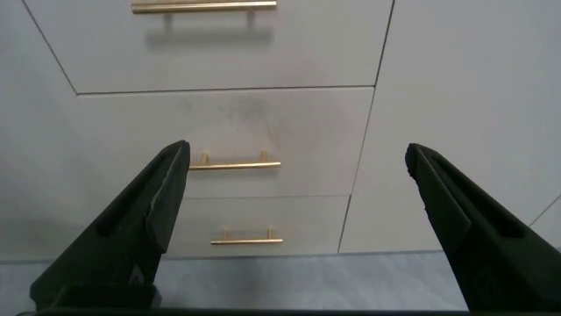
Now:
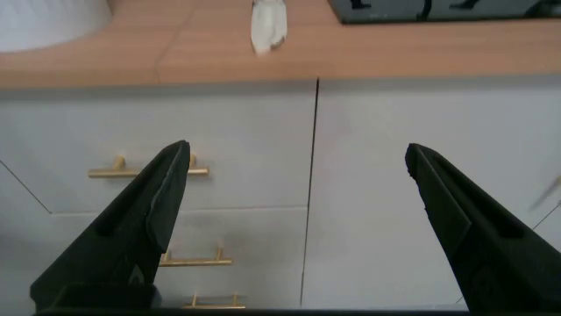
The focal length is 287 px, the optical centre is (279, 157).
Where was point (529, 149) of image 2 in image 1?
out of view
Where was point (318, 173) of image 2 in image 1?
[395, 34]
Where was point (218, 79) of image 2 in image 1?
out of view
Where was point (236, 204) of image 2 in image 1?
[291, 83]
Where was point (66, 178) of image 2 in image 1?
[98, 28]
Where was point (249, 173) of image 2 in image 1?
[316, 29]
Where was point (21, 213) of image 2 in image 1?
[40, 90]
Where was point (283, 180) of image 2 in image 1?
[353, 44]
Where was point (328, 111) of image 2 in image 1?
out of view
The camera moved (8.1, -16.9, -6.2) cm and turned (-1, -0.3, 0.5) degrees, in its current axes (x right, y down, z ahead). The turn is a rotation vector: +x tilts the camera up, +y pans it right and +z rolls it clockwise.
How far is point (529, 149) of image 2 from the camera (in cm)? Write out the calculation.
Same point in image 1: out of view, so can't triangulate
Depth by eye ≈ 37.1 cm
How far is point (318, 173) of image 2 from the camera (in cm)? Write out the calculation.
Same point in image 1: (395, 34)
Lens distortion: small
With the camera's turn undone = (395, 34) rotated by (1, 0.3, -0.5) degrees = (397, 27)
Disparity in y = 27 - 173 = -146 px
Pixels from centre = 27 - 157 = -130 px
Depth = (focal length × move down - pixels from centre × move ahead) / disparity = (287 × (-16.9) - (-130) × (-6.2)) / (-146) = (-4850.3 - 806) / (-146) = -5656.3 / (-146) = 38.7 cm
